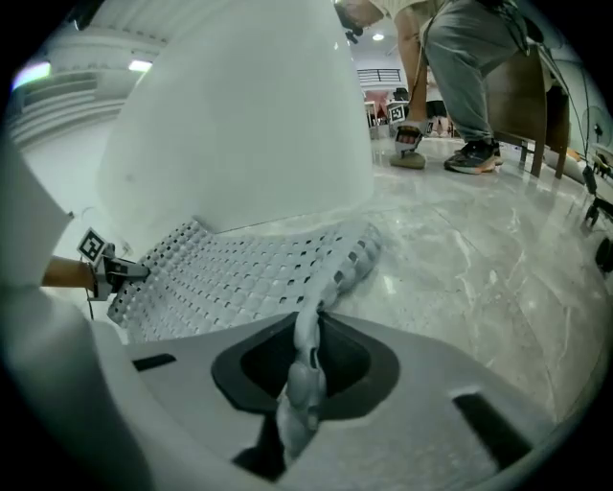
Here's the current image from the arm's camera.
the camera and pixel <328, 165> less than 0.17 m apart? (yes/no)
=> No
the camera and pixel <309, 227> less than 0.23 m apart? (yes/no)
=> No
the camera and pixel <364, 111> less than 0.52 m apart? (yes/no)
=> Yes
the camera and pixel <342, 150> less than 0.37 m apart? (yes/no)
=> Yes
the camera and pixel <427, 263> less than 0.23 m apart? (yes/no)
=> Yes
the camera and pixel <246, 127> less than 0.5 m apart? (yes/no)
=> Yes
